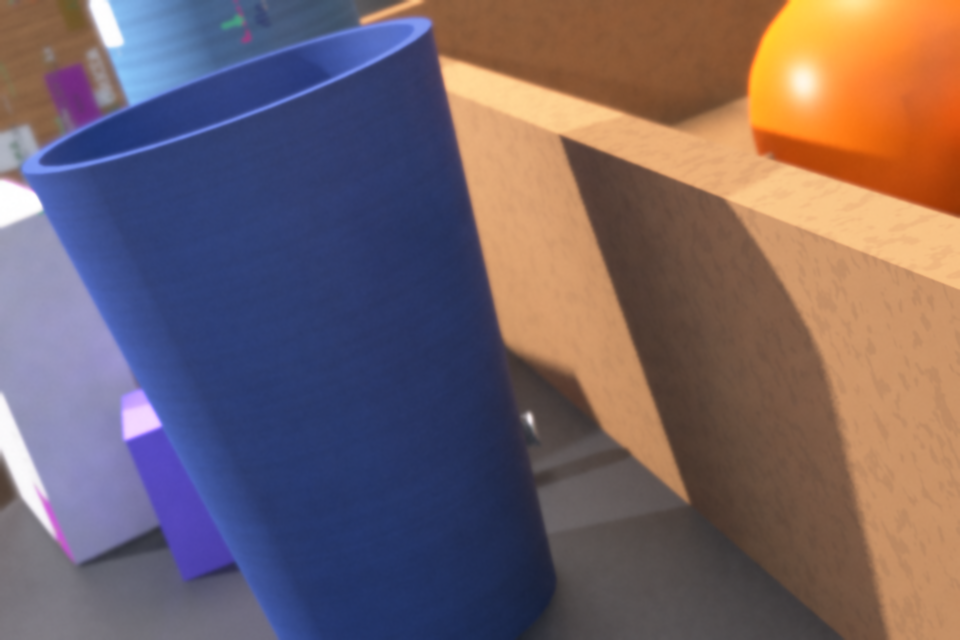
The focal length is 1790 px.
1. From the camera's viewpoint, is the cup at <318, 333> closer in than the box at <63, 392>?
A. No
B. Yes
B.
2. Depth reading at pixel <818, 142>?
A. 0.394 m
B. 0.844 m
A.
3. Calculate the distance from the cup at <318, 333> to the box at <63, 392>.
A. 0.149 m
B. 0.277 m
A.
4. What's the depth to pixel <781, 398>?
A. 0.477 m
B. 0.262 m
B.
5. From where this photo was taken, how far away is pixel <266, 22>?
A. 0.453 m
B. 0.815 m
A.
